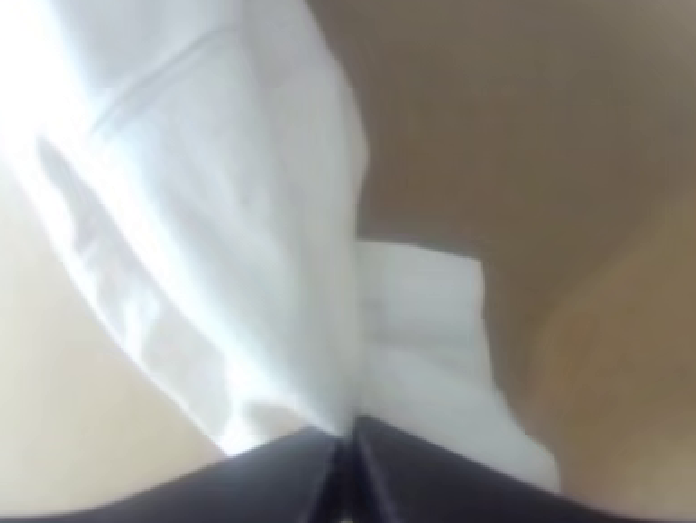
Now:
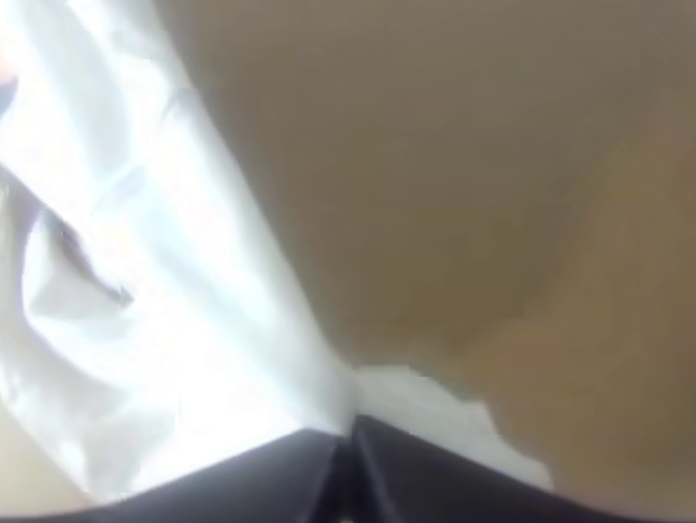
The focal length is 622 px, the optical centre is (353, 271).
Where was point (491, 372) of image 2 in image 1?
[672, 272]
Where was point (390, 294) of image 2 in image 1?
[538, 153]
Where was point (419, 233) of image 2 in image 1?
[580, 67]
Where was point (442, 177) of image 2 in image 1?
out of view
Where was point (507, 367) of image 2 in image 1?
[693, 266]
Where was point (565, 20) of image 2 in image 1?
out of view
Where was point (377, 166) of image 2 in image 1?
out of view
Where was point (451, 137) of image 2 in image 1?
out of view
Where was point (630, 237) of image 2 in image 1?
out of view
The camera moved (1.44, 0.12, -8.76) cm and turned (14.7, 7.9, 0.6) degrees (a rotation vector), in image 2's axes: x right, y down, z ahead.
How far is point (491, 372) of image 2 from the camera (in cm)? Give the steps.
Match in image 1: (672, 272)
Lens distortion: too large to triangulate
Depth by eye ≈ 27.5 cm
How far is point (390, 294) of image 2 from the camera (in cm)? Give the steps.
Match in image 1: (538, 153)
Lens distortion: too large to triangulate
Depth by eye ≈ 28.2 cm
